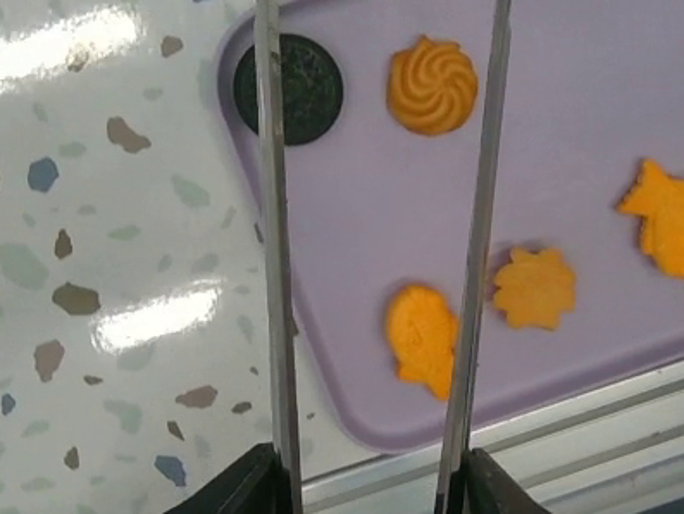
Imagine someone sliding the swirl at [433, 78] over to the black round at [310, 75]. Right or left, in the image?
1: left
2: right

1: left

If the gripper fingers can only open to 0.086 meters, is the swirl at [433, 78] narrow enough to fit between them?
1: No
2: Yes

2: Yes

